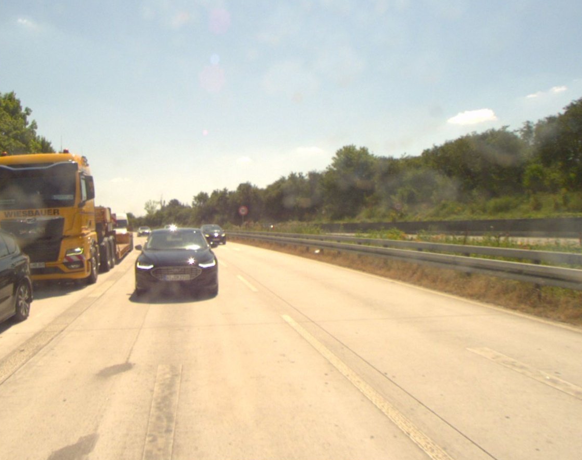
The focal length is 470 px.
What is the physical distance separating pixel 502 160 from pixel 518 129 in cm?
259

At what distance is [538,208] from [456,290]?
24956 mm

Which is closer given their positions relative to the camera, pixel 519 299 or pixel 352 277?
pixel 519 299

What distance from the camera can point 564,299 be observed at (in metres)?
8.88

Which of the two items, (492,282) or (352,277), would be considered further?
(352,277)

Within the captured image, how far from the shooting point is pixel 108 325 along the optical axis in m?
7.54

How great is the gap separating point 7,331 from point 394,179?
48.9 m

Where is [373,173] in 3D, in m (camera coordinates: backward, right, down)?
(-58.49, 8.81, -6.59)

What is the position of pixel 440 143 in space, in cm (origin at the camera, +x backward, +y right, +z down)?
(-4653, 1280, -779)

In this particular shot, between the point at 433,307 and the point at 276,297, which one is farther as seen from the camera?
the point at 276,297

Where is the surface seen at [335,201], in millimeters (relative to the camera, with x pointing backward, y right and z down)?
(-63284, 4866, -3658)

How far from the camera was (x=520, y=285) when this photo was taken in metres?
8.96

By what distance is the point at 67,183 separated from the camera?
41.0ft

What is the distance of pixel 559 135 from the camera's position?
3510 centimetres

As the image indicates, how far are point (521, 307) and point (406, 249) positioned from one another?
4.74 m

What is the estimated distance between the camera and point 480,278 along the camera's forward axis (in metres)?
10.1

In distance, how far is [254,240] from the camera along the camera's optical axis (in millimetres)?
33851

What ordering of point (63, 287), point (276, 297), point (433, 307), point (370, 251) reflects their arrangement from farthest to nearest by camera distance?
point (370, 251)
point (63, 287)
point (276, 297)
point (433, 307)

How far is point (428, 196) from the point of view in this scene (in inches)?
1756

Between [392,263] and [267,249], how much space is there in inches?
540

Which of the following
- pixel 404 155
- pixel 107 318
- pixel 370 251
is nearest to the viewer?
pixel 107 318

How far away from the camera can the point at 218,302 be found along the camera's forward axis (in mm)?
9862

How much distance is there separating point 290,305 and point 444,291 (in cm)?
338
